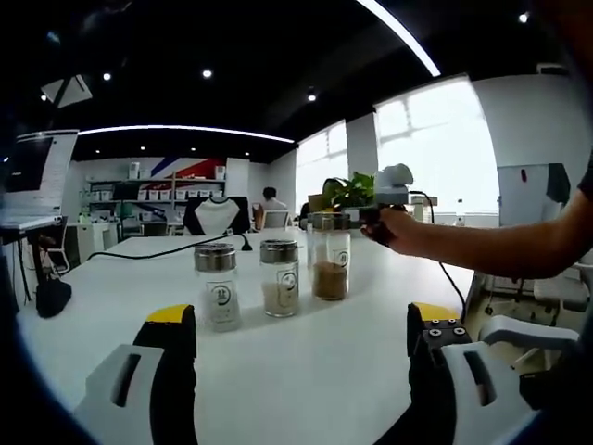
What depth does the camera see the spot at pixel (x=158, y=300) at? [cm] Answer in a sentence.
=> The distance between the lens and the spot at pixel (x=158, y=300) is 20.1 centimeters.
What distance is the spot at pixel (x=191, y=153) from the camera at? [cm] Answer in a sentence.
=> The spot at pixel (x=191, y=153) appears at a camera distance of 447.8 centimeters.
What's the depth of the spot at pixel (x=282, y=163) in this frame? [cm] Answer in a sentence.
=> Measured from the camera, the spot at pixel (x=282, y=163) is 509.7 centimeters away.
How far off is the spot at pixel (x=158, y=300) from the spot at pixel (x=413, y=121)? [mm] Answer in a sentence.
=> The Euclidean distance from the spot at pixel (x=413, y=121) to the spot at pixel (x=158, y=300) measures 3012 millimeters.
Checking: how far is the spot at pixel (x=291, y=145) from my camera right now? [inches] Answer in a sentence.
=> The camera is separated from the spot at pixel (x=291, y=145) by 182.1 inches.
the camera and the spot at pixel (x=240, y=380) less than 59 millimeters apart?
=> No
